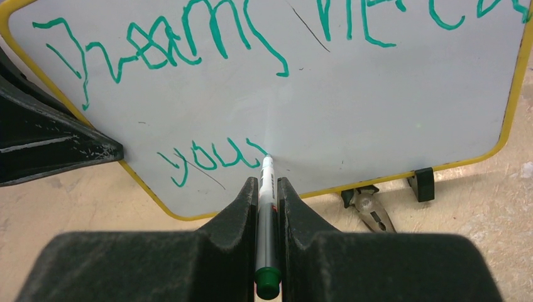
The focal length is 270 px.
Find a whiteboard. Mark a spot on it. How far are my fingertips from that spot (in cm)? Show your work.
Where the fingertips would meet: pixel (268, 203), depth: about 14.8 cm
Whiteboard: pixel (357, 87), depth: about 17.8 cm
Forward = object depth - fingertip depth = 17.8 - 14.8 = 3.0 cm
Right of the fingertips: about 5.8 cm
Down from the fingertips: about -7.0 cm
Straight-line distance = sqrt(forward^2 + right^2 + down^2) = sqrt(3.0^2 + 5.8^2 + (-7.0)^2) = 9.6 cm
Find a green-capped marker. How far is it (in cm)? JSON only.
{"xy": [267, 274], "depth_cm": 8.2}
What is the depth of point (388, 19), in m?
0.152
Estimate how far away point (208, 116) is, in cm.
19.6
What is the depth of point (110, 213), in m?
0.344
